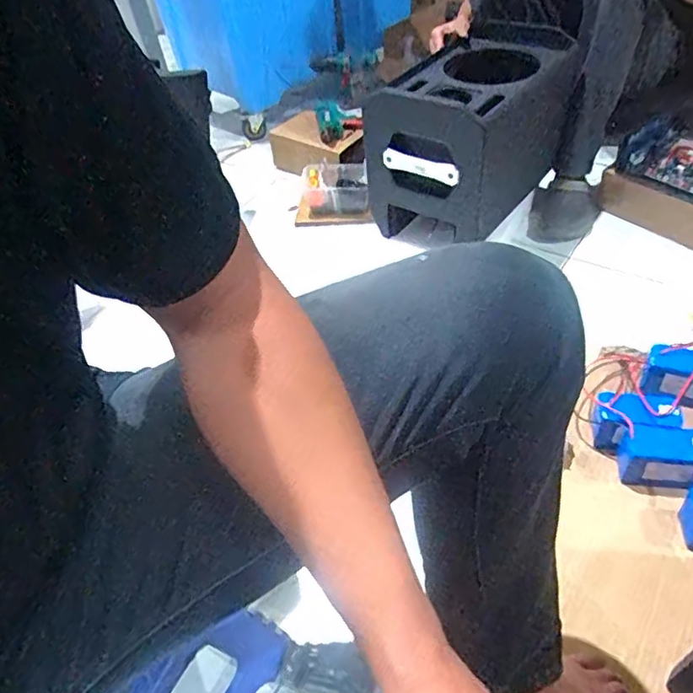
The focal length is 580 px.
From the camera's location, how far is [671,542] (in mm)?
774

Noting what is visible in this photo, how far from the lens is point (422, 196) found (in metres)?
1.083

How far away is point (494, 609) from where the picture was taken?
1.575 feet

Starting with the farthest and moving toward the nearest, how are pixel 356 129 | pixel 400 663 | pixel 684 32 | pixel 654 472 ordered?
pixel 356 129
pixel 684 32
pixel 654 472
pixel 400 663

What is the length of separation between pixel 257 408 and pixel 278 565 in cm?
16.1

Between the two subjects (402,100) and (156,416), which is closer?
(156,416)

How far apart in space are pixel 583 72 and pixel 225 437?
112.5cm

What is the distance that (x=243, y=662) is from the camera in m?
0.638

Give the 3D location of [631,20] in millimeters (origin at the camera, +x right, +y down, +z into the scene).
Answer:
(519, -594, 1051)

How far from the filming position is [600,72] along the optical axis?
1.140m

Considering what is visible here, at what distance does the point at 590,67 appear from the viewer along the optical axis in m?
1.140

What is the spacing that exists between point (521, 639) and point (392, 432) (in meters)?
0.270

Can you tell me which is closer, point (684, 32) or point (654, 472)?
point (654, 472)

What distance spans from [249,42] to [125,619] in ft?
5.140

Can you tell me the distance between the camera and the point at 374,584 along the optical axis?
0.314 metres

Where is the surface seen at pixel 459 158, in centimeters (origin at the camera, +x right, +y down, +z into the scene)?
(19.3, -31.9, 98.0)

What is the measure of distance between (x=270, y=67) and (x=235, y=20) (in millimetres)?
141

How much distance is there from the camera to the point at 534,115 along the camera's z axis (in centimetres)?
126.2

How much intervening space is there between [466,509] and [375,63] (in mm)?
1573

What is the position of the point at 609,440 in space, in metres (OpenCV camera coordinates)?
(0.390, 0.139, 0.855)

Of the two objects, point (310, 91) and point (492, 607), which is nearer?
point (492, 607)

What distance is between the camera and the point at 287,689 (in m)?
0.690

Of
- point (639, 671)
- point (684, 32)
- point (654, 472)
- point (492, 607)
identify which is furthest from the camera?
point (684, 32)
